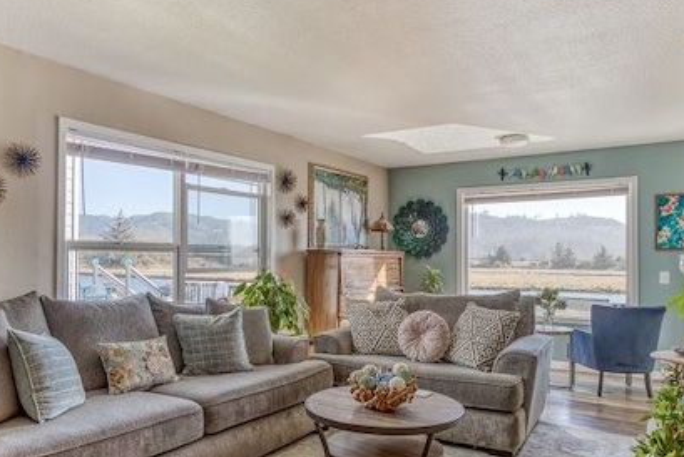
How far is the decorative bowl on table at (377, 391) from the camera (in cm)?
274.0
